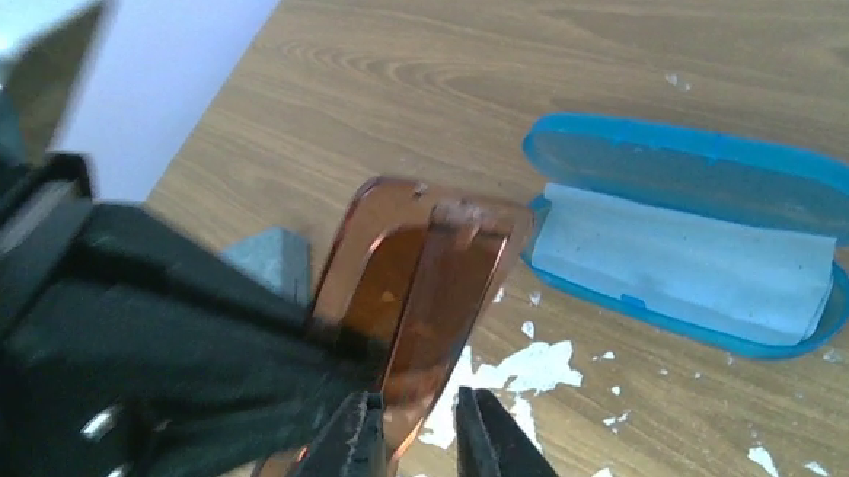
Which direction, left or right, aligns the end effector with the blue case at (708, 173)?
My answer: right.
